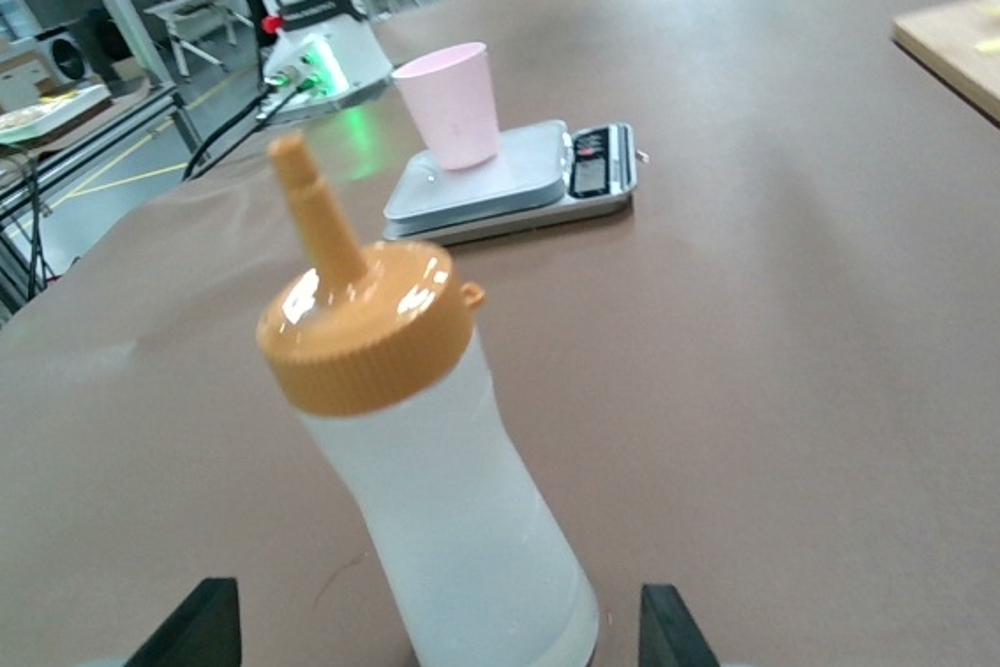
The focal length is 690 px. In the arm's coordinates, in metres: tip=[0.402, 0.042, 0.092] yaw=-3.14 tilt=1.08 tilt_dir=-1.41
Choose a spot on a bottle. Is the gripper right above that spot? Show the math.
Bottle: at (371, 346)
Spot straight below the gripper: below the picture
Offset right in the picture ≈ 0.001 m
Offset up in the picture ≈ 0.026 m
Picture right, in the arm's axes = (cos(yaw), sin(yaw)) = (cos(-3.14), sin(-3.14)) = (-1.000, -0.002)
Picture up, in the arm's axes = (-sin(yaw), cos(yaw)) = (0.002, -1.000)
Move = offset right * picture right + offset up * picture up = 0.001 * (-1.000, -0.002) + 0.026 * (0.002, -1.000) = (-0.001, -0.026) m
Goal = tip + move = (0.402, 0.042) + (-0.001, -0.026) = (0.401, 0.016) m
Length of the move = sqrt((-0.001)^2 + (-0.026)^2) = 0.026 m
Lined up (within 0.02 m)? 0.026 >= 0.02, so no
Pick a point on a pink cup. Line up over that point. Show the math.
Pink cup: at (445, 89)
Spot straight below the gripper: below the picture
Offset right in the picture ≈ -0.019 m
Offset up in the picture ≈ 0.438 m
Picture right, in the arm's axes = (cos(yaw), sin(yaw)) = (cos(-3.14), sin(-3.14)) = (-1.000, -0.002)
Picture up, in the arm's axes = (-sin(yaw), cos(yaw)) = (0.002, -1.000)
Move = offset right * picture right + offset up * picture up = -0.019 * (-1.000, -0.002) + 0.438 * (0.002, -1.000) = (0.020, -0.438) m
Goal = tip + move = (0.402, 0.042) + (0.020, -0.438) = (0.422, -0.396) m
Length of the move = sqrt(0.020^2 + (-0.438)^2) = 0.438 m
Already lined up (within 0.02 m)? 0.438 >= 0.02, so no
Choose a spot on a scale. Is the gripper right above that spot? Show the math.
Scale: at (551, 177)
Spot straight below the gripper: below the picture
Offset right in the picture ≈ 0.042 m
Offset up in the picture ≈ 0.389 m
Picture right, in the arm's axes = (cos(yaw), sin(yaw)) = (cos(-3.14), sin(-3.14)) = (-1.000, -0.002)
Picture up, in the arm's axes = (-sin(yaw), cos(yaw)) = (0.002, -1.000)
Move = offset right * picture right + offset up * picture up = 0.042 * (-1.000, -0.002) + 0.389 * (0.002, -1.000) = (-0.041, -0.389) m
Goal = tip + move = (0.402, 0.042) + (-0.041, -0.389) = (0.361, -0.347) m
Length of the move = sqrt((-0.041)^2 + (-0.389)^2) = 0.391 m
Lined up (within 0.02 m)? 0.391 >= 0.02, so no
